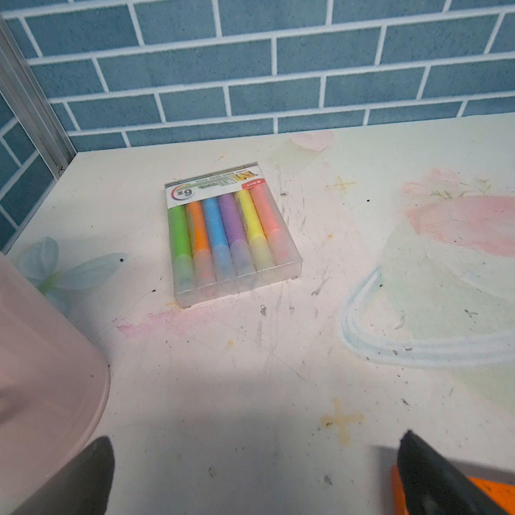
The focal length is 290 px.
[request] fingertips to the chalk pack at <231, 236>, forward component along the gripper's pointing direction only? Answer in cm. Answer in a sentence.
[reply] Counting only the direction the gripper points, the chalk pack at <231, 236> is ahead of the jaw tips by 17.3cm.
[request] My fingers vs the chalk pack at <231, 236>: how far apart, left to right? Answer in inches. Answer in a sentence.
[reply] Lining my fingers up with the chalk pack at <231, 236> takes a sideways move of 0.8in to the left.
